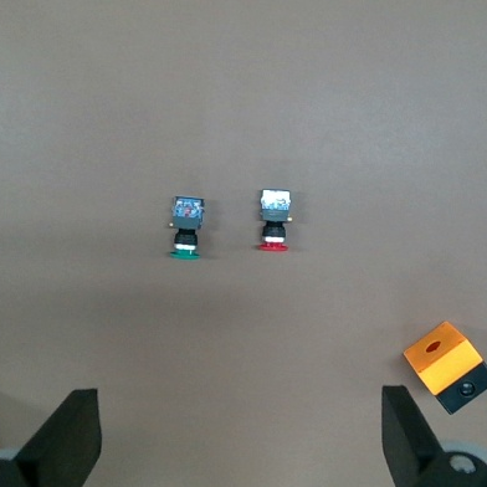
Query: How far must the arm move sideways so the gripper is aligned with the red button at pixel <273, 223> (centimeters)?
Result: 1.7 cm right
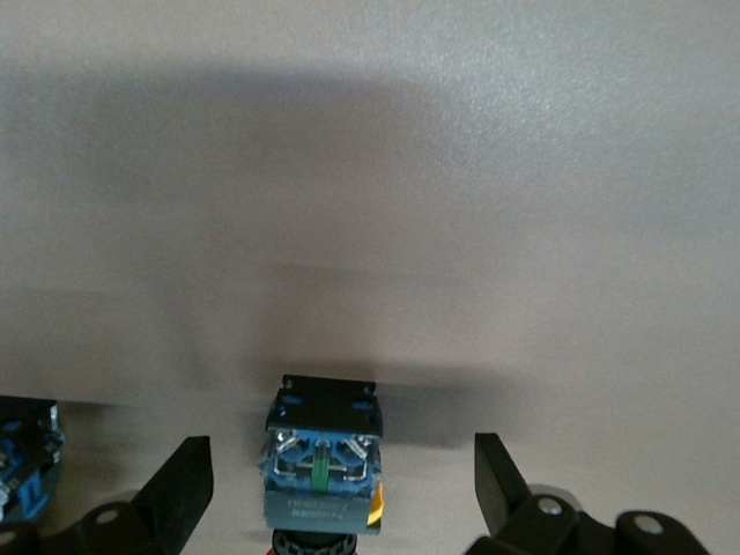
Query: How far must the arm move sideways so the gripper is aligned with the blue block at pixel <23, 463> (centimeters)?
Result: 10.0 cm left
